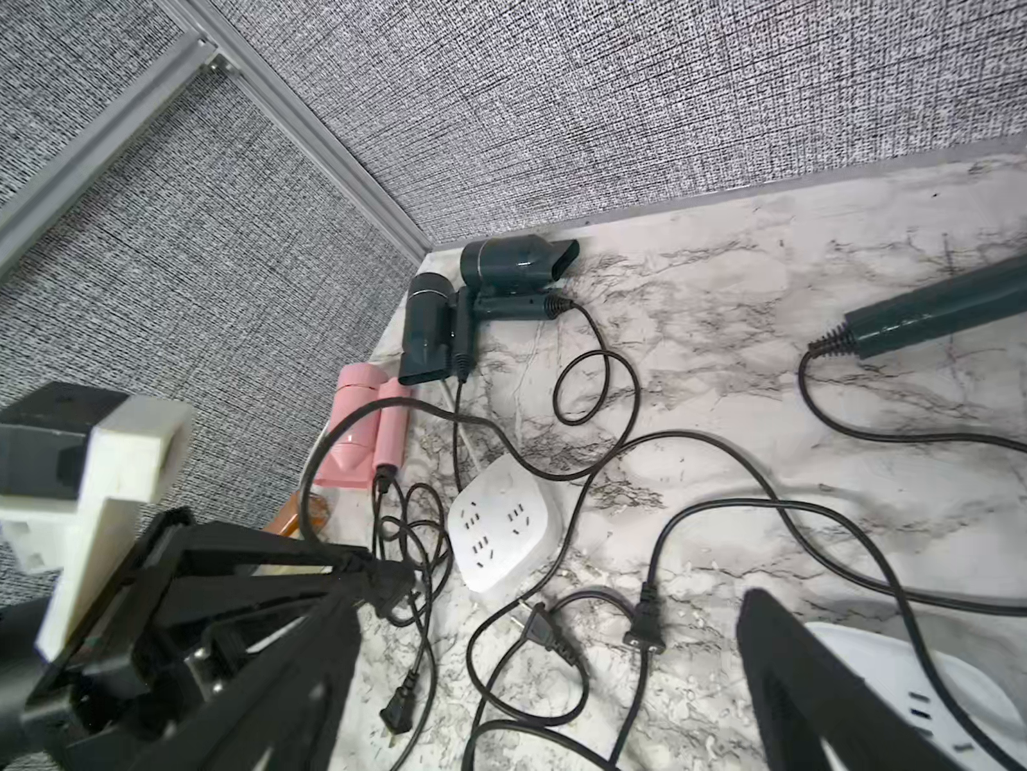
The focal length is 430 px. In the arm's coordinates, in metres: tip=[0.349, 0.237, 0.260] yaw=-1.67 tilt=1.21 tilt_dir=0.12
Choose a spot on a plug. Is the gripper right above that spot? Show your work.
Plug: at (646, 638)
Where the gripper would land: (760, 705)
Error right in the picture ≈ -0.061 m
Error up in the picture ≈ 0.035 m
Picture right, in the arm's axes = (cos(yaw), sin(yaw)) = (cos(-1.67), sin(-1.67)) = (-0.099, -0.995)
Picture up, in the arm's axes = (-sin(yaw), cos(yaw)) = (0.995, -0.099)
Move = error right × picture right + error up × picture up = -0.061 × (-0.099, -0.995) + 0.035 × (0.995, -0.099) = (0.041, 0.057) m
New position = tip + move = (0.349, 0.237) + (0.041, 0.057) = (0.390, 0.294) m
Length of the move = √(0.041² + 0.057²) = 0.070 m
Lined up (within 0.02 m)? 0.070 ≥ 0.02, so no
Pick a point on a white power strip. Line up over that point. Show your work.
White power strip: at (504, 520)
Where the gripper would land: (760, 705)
Error right in the picture ≈ -0.178 m
Error up in the picture ≈ 0.130 m
Picture right, in the arm's axes = (cos(yaw), sin(yaw)) = (cos(-1.67), sin(-1.67)) = (-0.099, -0.995)
Picture up, in the arm's axes = (-sin(yaw), cos(yaw)) = (0.995, -0.099)
Move = error right × picture right + error up × picture up = -0.178 × (-0.099, -0.995) + 0.130 × (0.995, -0.099) = (0.147, 0.164) m
New position = tip + move = (0.349, 0.237) + (0.147, 0.164) = (0.496, 0.401) m
Length of the move = √(0.147² + 0.164²) = 0.220 m
Lined up before moving (within 0.02 m)? 0.220 ≥ 0.02, so no
